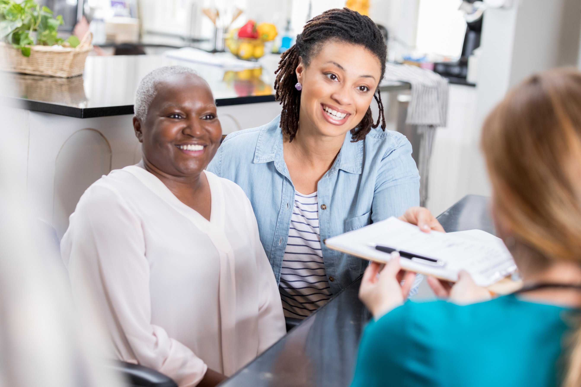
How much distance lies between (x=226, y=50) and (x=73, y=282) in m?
4.25

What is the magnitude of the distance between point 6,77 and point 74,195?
68.7 inches

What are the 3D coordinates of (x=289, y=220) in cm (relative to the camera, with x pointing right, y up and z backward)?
(0, -7, -152)

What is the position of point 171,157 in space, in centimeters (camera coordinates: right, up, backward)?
(-25, 7, -118)

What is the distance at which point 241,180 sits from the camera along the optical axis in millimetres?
1575

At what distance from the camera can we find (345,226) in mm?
1523

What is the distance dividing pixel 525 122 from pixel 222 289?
0.78 m

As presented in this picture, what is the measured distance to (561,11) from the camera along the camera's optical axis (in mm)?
3678

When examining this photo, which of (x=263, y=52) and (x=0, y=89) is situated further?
(x=263, y=52)

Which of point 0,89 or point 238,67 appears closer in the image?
point 0,89

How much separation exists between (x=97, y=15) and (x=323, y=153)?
4.30 metres

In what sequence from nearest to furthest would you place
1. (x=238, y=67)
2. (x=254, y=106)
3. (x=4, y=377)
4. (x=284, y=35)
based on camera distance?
(x=4, y=377)
(x=254, y=106)
(x=238, y=67)
(x=284, y=35)

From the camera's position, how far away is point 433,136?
3.58 metres

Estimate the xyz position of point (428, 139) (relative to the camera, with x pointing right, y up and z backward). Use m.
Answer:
(0.85, 0.33, -3.53)

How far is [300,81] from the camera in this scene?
163 cm

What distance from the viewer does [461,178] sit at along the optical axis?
3.96 m

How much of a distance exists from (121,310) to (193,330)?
17cm

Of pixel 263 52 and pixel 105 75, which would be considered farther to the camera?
pixel 263 52

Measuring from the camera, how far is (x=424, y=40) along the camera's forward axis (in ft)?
15.6

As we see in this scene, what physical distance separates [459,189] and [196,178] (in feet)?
9.94

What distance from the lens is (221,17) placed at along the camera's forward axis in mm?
4996

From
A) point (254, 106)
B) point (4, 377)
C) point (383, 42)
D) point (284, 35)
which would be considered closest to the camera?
point (4, 377)

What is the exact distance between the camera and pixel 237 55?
159 inches
